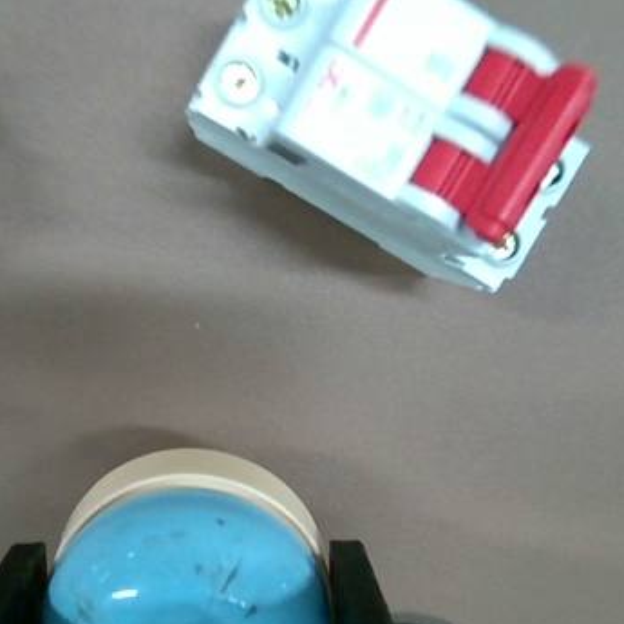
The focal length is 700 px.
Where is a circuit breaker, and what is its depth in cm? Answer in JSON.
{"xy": [398, 107], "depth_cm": 11.9}
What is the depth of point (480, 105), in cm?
11.8
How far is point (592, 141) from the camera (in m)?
0.187
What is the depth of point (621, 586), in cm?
20.4
